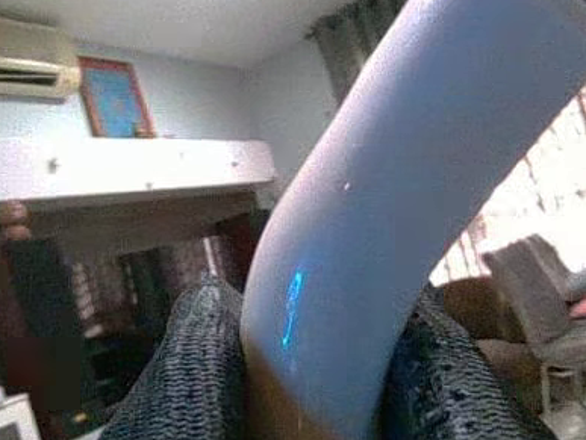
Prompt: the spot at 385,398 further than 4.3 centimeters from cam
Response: yes

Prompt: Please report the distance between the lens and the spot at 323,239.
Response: 7.4 centimeters

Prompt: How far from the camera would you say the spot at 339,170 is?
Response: 7.5 centimeters

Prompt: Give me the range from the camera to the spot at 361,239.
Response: 7.3 centimeters

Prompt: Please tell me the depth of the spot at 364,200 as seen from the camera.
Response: 7.3 centimeters

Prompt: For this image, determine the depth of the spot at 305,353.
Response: 7.3 centimeters

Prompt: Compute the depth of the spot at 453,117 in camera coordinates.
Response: 7.4 centimeters

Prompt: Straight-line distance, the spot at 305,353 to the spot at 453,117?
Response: 3.2 centimeters

